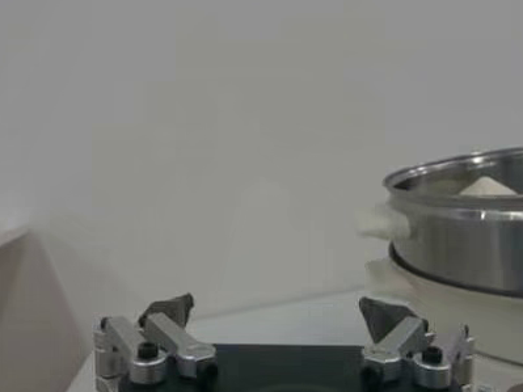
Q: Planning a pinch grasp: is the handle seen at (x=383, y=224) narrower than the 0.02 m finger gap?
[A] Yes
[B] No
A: B
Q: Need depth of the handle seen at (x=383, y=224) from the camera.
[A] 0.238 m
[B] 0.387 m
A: B
